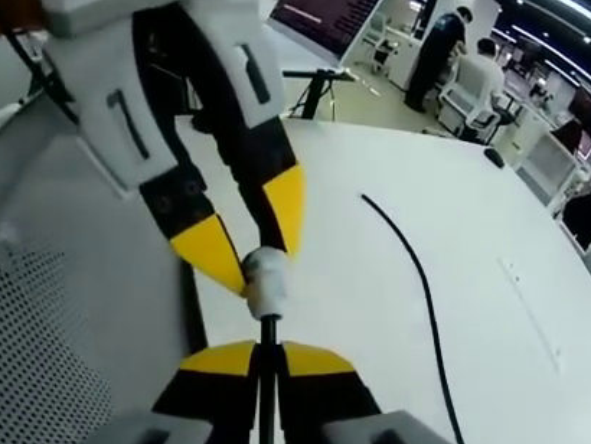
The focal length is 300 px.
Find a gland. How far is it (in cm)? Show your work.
Location: (265, 276)
Endpoints: (265, 248), (265, 316)
Apparent size = 316 - 248 = 68 px
Real size: about 2.9 cm
Depth = focal length * real size / apparent size = 300 * 2.9 / 68 = 12.8 cm
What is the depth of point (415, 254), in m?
0.448
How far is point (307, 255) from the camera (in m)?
0.397
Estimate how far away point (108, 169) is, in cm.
9.0
